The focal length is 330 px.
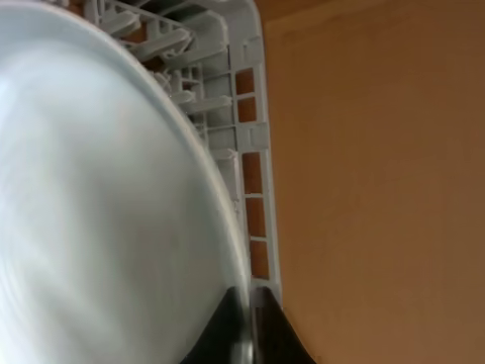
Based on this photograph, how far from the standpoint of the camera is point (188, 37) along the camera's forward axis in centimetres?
36.1

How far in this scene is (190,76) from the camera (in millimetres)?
383

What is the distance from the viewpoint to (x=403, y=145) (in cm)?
42.6

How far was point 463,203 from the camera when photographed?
0.402m

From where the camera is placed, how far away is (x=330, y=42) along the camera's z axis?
0.466m

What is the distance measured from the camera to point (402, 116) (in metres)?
0.425

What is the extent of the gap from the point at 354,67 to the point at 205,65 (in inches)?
8.31

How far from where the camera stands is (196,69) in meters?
0.387

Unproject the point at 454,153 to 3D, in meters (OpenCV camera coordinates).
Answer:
(0.265, -0.036, 0.404)

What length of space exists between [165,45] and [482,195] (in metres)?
0.408

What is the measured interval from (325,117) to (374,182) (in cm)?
11.5

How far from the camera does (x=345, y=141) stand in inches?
18.25

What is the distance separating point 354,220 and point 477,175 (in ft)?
0.522

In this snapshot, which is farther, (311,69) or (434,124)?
(311,69)

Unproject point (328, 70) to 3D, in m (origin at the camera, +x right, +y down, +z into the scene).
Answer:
(0.125, -0.161, 0.470)

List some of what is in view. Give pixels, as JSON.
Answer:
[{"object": "pale blue plate", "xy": [68, 202]}]

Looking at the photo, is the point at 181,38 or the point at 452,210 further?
the point at 452,210

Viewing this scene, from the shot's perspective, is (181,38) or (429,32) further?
(429,32)
